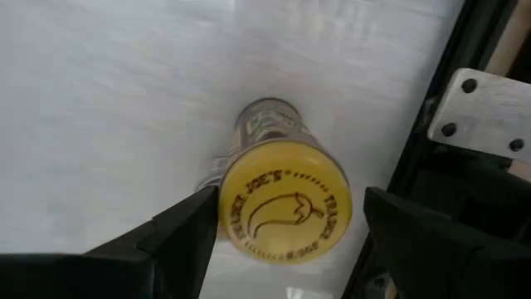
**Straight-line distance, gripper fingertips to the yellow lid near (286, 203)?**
0.019 metres

